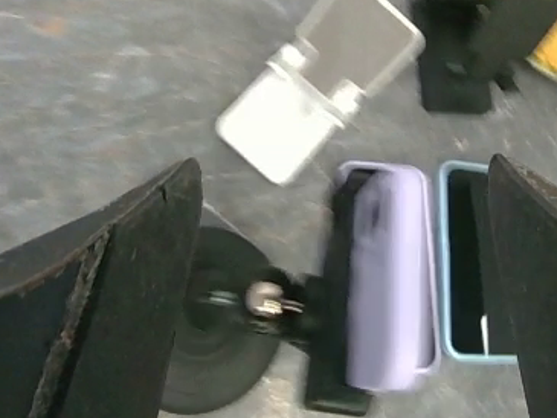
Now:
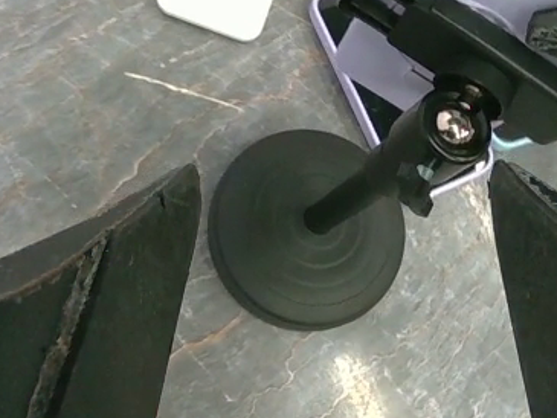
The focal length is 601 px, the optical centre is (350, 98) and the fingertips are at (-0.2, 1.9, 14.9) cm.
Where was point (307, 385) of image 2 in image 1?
out of view
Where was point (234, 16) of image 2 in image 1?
[271, 158]
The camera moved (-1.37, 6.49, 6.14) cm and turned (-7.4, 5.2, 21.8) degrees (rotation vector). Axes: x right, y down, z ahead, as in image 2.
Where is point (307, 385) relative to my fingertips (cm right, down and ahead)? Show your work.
In image 1: out of view, so can't triangulate
Depth ≈ 31.1 cm
Right of the camera ≈ -2.3 cm
Down from the camera ≈ 15.0 cm
From the fingertips = (right, down, depth) − fingertips = (-2.3, 15.0, 31.1) − (-0.2, 1.9, 14.9) = (-2.1, 13.1, 16.2) cm
Is that point where the fingertips would close? no
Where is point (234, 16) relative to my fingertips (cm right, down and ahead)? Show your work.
In image 1: (271, 158)
Lens distortion: small
Without the rotation = (271, 158) rotated by (7.4, -5.2, -21.8) degrees = (230, 118)
Disparity in y = 118 − 16 = 102 px
Pixels from centre = 118 − 98 = 20 px
Depth = (focal length × move down − pixels from centre × move ahead) / disparity = (601 × 6.49 − 20 × 6.14) / 102 = (3900.49 − 122.8) / 102 = 3777.69 / 102 = 37.0 cm
Right of the camera = (x − centre x) × depth / focal length = (234 − 350) × 37.0 / 601 = -7.1 cm
Down from the camera = (y − centre y) × depth / focal length = (16 − 98) × 37.0 / 601 = -5.0 cm
From the fingertips = (right, down, depth) − fingertips = (-7.1, -5.0, 37.0) − (-0.2, 1.9, 14.9) = (-6.9, -6.9, 22.1) cm
Is that point where the fingertips would close? no
